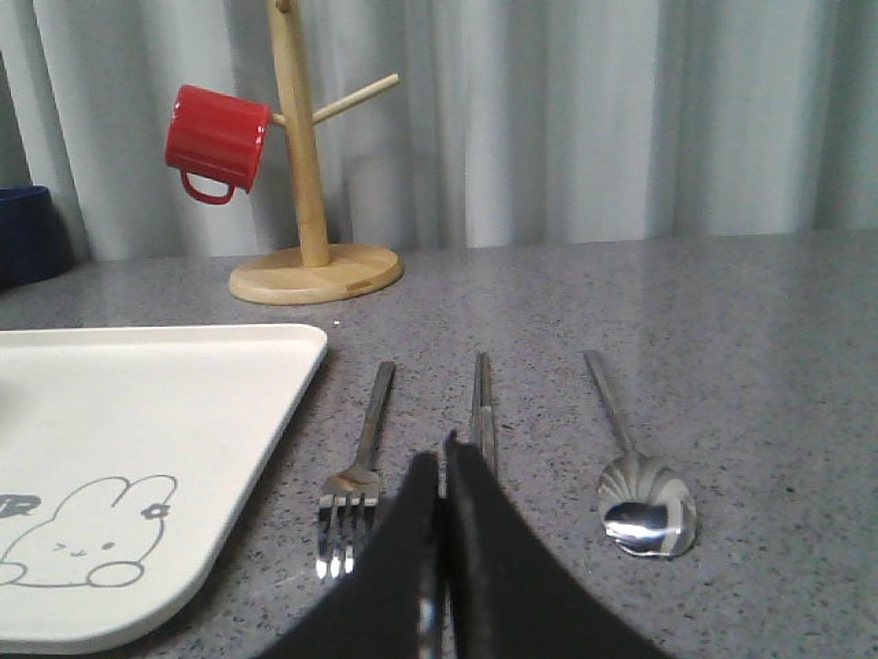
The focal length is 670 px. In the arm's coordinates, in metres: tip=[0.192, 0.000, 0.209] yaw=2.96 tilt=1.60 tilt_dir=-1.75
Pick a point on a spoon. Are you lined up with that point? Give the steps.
Spoon: pixel (648, 514)
Going straight down, the gripper lands: below the picture
Error right in the picture ≈ 0.070 m
Error up in the picture ≈ 0.121 m
Picture right, in the arm's axes = (cos(yaw), sin(yaw)) = (cos(2.96), sin(2.96)) = (-0.984, 0.181)
Picture up, in the arm's axes = (-sin(yaw), cos(yaw)) = (-0.181, -0.984)
Move = error right × picture right + error up × picture up = 0.070 × (-0.984, 0.181) + 0.121 × (-0.181, -0.984) = (-0.091, -0.106) m
Target = tip + move = (0.192, 0.000) + (-0.091, -0.106) = (0.101, -0.106) m
Length of the move = √((-0.091)² + (-0.106)²) = 0.140 m
Lined up (within 0.02 m)? 0.140 ≥ 0.02, so no
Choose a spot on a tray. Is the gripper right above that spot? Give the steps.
Tray: pixel (141, 431)
Going straight down, the gripper lands: below the picture
Error right in the picture ≈ -0.164 m
Error up in the picture ≈ 0.213 m
Picture right, in the arm's axes = (cos(yaw), sin(yaw)) = (cos(2.96), sin(2.96)) = (-0.984, 0.181)
Picture up, in the arm's axes = (-sin(yaw), cos(yaw)) = (-0.181, -0.984)
Move = error right × picture right + error up × picture up = -0.164 × (-0.984, 0.181) + 0.213 × (-0.181, -0.984) = (0.123, -0.239) m
Target = tip + move = (0.192, 0.000) + (0.123, -0.239) = (0.315, -0.239) m
Length of the move = √(0.123² + (-0.239)²) = 0.269 m
Lined up (within 0.02 m)? 0.269 ≥ 0.02, so no
